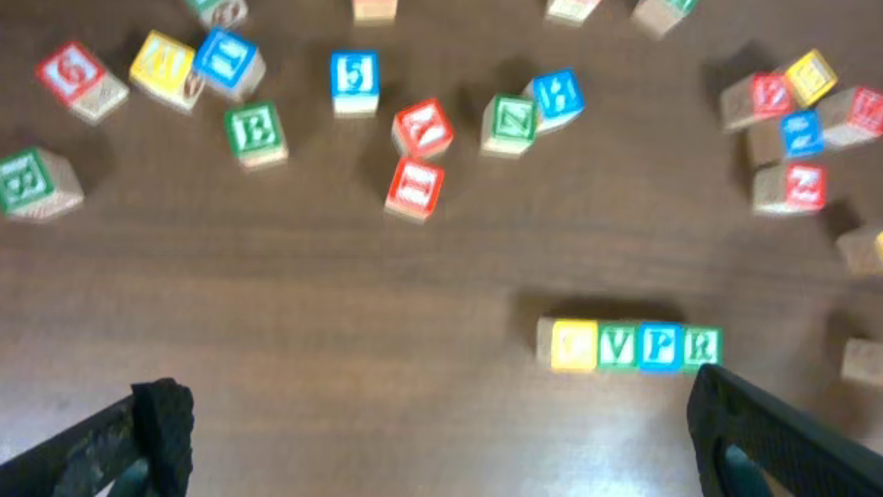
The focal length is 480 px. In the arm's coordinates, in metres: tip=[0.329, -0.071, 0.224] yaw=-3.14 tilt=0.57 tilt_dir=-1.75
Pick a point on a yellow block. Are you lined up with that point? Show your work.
Yellow block: at (573, 331)
Spot straight below the gripper: (383, 318)
Offset right in the image ≈ 0.123 m
Offset up in the image ≈ -0.007 m
Image right, in the arm's axes = (cos(yaw), sin(yaw)) = (cos(-3.14), sin(-3.14)) = (-1.000, -0.002)
Image up, in the arm's axes = (-sin(yaw), cos(yaw)) = (0.002, -1.000)
Move = offset right × image right + offset up × image up = 0.123 × (-1.000, -0.002) + (-0.007) × (0.002, -1.000) = (-0.123, 0.007) m
New position = tip + move = (0.329, -0.071) + (-0.123, 0.007) = (0.206, -0.064) m
Distance to move = √((-0.123)² + 0.007²) = 0.123 m
Lined up (within 0.02 m)? 0.123 ≥ 0.02, so no
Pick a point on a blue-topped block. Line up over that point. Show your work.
Blue-topped block: at (661, 338)
Spot straight below the gripper: (383, 318)
Offset right in the image ≈ 0.185 m
Offset up in the image ≈ -0.012 m
Image right, in the arm's axes = (cos(yaw), sin(yaw)) = (cos(-3.14), sin(-3.14)) = (-1.000, -0.002)
Image up, in the arm's axes = (-sin(yaw), cos(yaw)) = (0.002, -1.000)
Move = offset right × image right + offset up × image up = 0.185 × (-1.000, -0.002) + (-0.012) × (0.002, -1.000) = (-0.185, 0.012) m
New position = tip + move = (0.329, -0.071) + (-0.185, 0.012) = (0.144, -0.059) m
Distance to move = √((-0.185)² + 0.012²) = 0.185 m
Already lined up (within 0.02 m)? 0.185 ≥ 0.02, so no
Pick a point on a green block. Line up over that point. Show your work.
Green block: at (21, 180)
Spot straight below the gripper: (383, 318)
Offset right in the image ≈ -0.216 m
Offset up in the image ≈ 0.081 m
Image right, in the arm's axes = (cos(yaw), sin(yaw)) = (cos(-3.14), sin(-3.14)) = (-1.000, -0.002)
Image up, in the arm's axes = (-sin(yaw), cos(yaw)) = (0.002, -1.000)
Move = offset right × image right + offset up × image up = -0.216 × (-1.000, -0.002) + 0.081 × (0.002, -1.000) = (0.216, -0.081) m
New position = tip + move = (0.329, -0.071) + (0.216, -0.081) = (0.545, -0.152) m
Distance to move = √(0.216² + (-0.081)²) = 0.231 m
Already lined up (within 0.02 m)? 0.231 ≥ 0.02, so no
